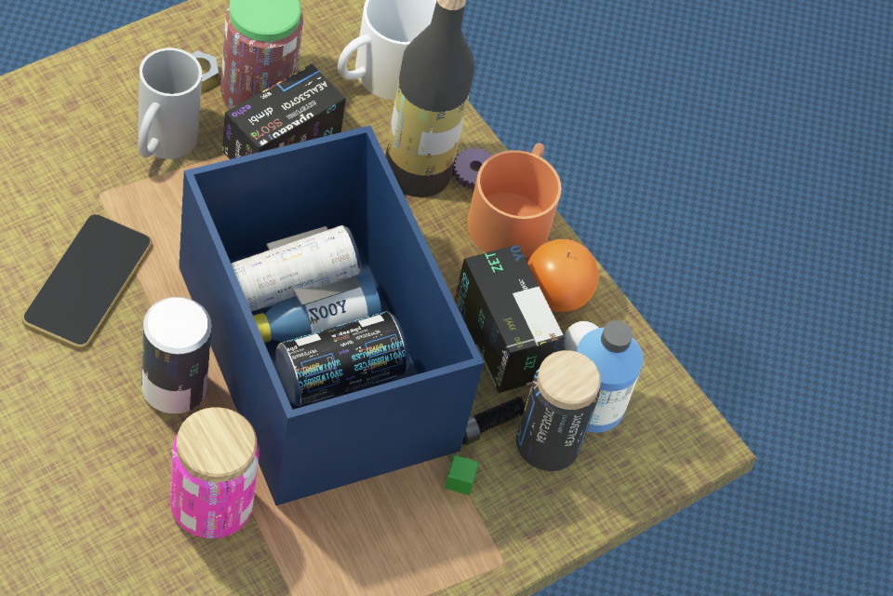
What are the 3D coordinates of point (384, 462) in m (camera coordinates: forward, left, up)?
(2.207, 0.062, -0.164)

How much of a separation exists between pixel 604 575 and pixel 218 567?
1.104 metres

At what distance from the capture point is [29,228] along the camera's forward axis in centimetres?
233.8

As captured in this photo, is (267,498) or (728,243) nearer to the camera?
(267,498)

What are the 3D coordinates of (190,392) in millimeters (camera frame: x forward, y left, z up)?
(2204, 256, -94)

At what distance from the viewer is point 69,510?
2160 mm

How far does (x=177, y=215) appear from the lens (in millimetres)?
2372

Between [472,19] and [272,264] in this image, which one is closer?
[272,264]

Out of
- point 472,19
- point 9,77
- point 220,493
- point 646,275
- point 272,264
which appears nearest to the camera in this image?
point 220,493

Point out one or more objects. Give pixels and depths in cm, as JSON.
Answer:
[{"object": "bolt", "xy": [492, 418], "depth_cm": 225.4}, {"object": "can", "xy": [176, 355], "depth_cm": 213.9}]

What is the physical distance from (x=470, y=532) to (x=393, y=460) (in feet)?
0.342

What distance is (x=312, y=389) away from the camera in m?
2.190

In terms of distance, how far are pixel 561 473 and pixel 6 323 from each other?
589 mm

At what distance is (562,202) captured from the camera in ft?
11.513

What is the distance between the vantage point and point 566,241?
2338 millimetres

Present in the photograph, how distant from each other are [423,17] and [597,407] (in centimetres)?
52.6

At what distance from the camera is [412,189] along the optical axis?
2417 millimetres

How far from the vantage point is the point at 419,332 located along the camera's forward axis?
2.257m
